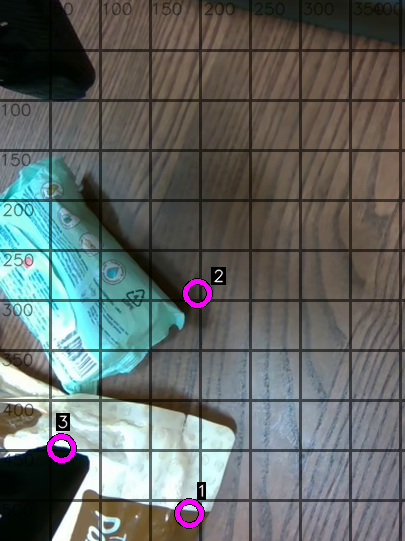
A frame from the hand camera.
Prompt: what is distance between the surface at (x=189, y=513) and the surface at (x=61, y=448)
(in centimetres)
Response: 11.6 centimetres

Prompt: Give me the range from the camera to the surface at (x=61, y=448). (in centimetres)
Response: 9.7 centimetres

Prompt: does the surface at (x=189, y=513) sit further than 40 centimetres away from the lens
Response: No

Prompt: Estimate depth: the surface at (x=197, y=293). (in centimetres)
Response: 21.0 centimetres

